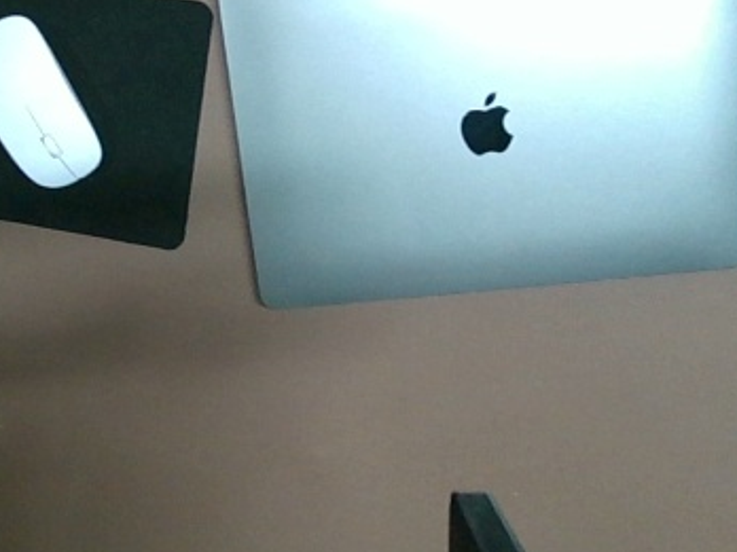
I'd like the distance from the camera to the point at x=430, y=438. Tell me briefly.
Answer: Looks like 572 mm.
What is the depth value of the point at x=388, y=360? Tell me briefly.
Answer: Depth: 556 mm.
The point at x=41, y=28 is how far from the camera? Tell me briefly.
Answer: Estimated at 491 mm.
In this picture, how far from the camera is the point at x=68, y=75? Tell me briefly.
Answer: Roughly 500 mm.
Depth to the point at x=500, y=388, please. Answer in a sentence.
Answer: The depth is 562 mm.
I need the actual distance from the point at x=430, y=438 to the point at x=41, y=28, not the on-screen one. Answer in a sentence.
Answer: The distance is about 373 mm.
